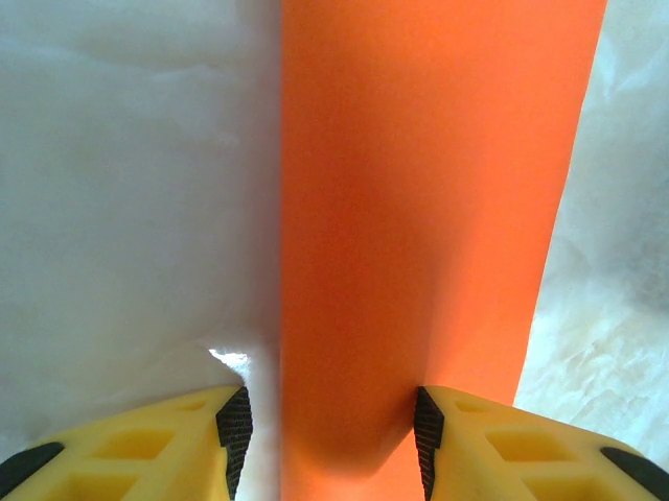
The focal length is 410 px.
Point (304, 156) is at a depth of 8 cm.
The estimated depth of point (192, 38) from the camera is 7 cm.
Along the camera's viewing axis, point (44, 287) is 7 cm out.
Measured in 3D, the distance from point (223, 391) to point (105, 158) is 5 cm.
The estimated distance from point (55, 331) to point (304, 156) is 5 cm.
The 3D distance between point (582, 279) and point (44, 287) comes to 15 cm.
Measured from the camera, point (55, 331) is 7 cm away.
